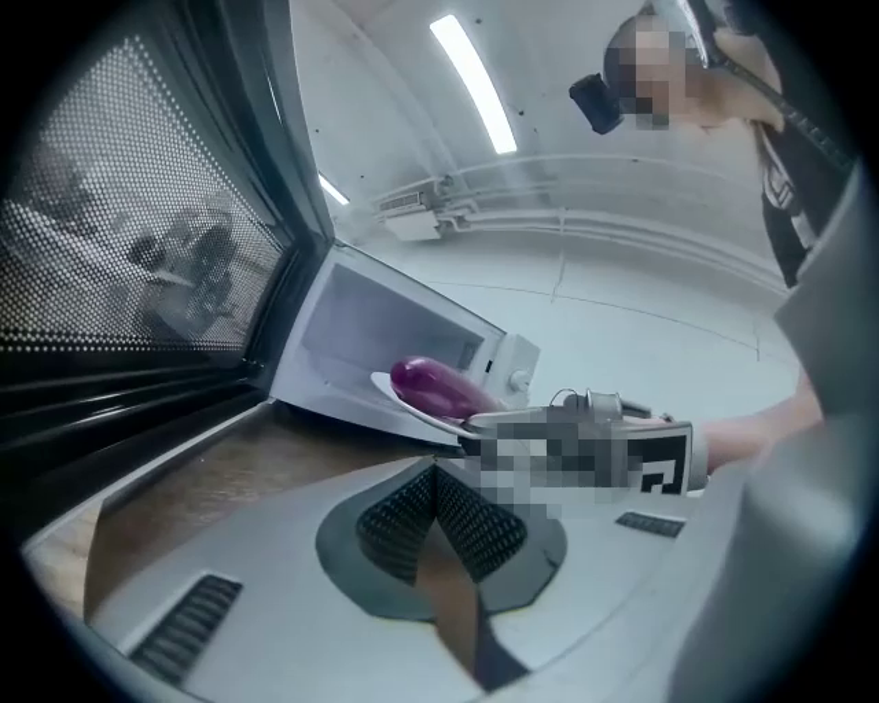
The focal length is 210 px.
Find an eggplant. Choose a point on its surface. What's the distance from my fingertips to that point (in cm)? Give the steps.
Where the fingertips would meet: at (455, 447), depth: about 11.0 cm
Eggplant: at (431, 386), depth: about 17.8 cm
Ahead = object depth - fingertip depth = 17.8 - 11.0 = 6.8 cm
Right of the fingertips: about -1.6 cm
Down from the fingertips: about -2.3 cm
Distance = sqrt(ahead^2 + right^2 + down^2) = sqrt(6.8^2 + (-1.6)^2 + (-2.3)^2) = 7.4 cm
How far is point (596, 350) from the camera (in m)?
1.739
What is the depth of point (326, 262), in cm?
25.1
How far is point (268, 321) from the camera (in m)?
0.188
